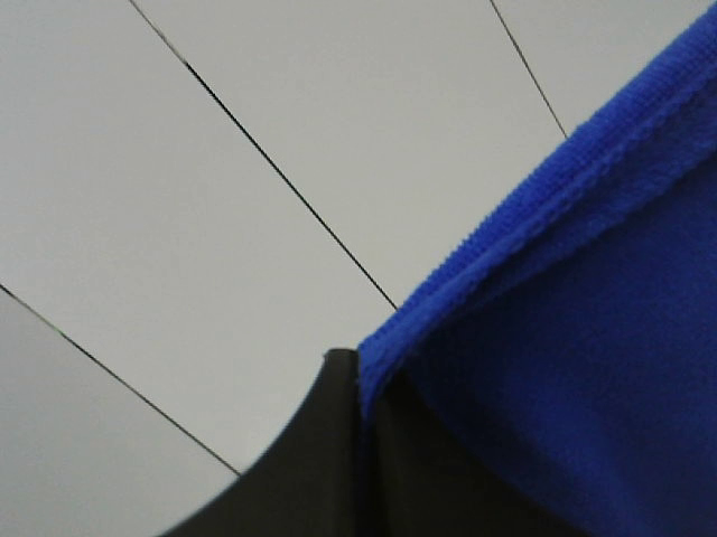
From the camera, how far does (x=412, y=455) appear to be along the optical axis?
7.7cm

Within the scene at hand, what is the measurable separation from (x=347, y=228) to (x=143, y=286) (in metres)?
0.301

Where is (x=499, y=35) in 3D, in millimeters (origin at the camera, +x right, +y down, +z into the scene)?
(204, -299, 796)

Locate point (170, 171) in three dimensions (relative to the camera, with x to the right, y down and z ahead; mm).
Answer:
(-248, -97, 742)

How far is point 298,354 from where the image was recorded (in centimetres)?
86.9

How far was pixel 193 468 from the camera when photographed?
83.2cm

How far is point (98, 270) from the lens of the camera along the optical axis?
0.761m

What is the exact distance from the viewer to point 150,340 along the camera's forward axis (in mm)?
808

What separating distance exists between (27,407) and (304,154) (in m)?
0.481

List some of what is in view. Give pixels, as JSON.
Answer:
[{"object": "towel", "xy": [583, 336]}]

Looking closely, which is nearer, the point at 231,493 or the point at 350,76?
the point at 231,493

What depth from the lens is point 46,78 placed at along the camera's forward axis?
0.674 m

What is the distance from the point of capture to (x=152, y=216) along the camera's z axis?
29.69 inches

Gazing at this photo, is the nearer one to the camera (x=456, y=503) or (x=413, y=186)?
(x=456, y=503)

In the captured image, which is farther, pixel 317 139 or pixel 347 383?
pixel 317 139

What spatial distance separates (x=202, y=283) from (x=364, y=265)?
0.244 meters

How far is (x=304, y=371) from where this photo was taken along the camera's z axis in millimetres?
881

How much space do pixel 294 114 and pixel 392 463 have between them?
0.722 metres
